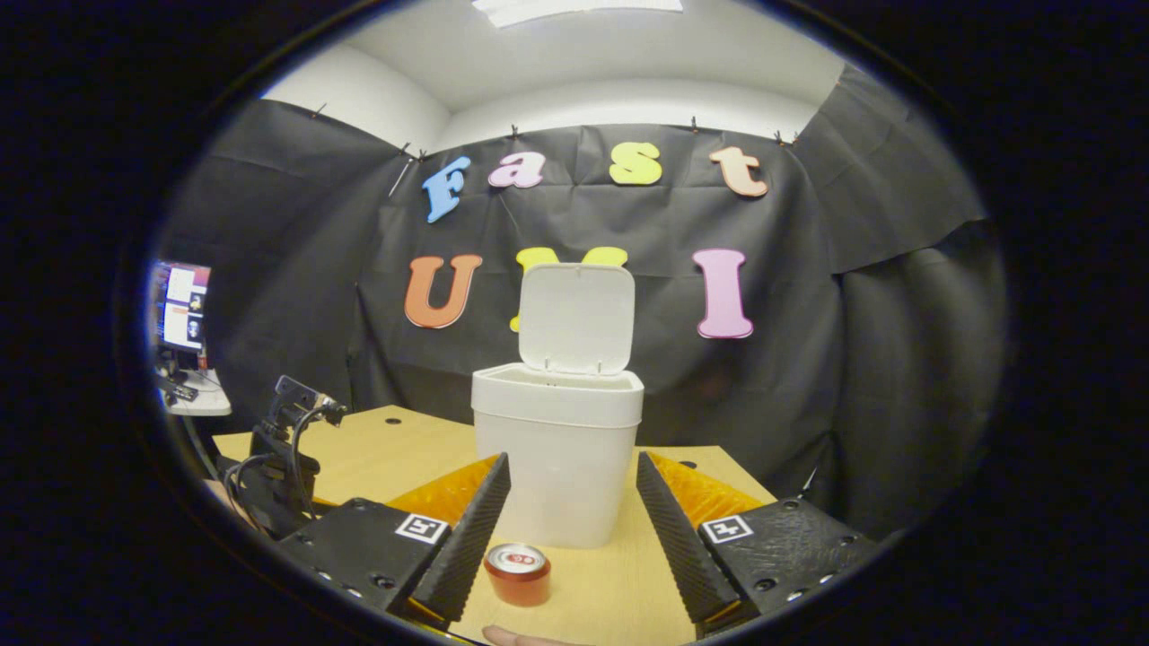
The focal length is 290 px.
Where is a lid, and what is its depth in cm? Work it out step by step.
Position in the image: (576, 301)
Opposite edges: (520, 314), (633, 322)
Span in the image = sqrt((633 - 520)^2 + (322 - 314)^2) = 113 px
Real span ≈ 19.1 cm
Distance from the camera = focal length * real span / span in the image = 290 * 19.1 / 113 = 49.0 cm
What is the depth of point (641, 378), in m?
0.78
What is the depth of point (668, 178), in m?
0.83
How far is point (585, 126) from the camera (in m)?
0.93
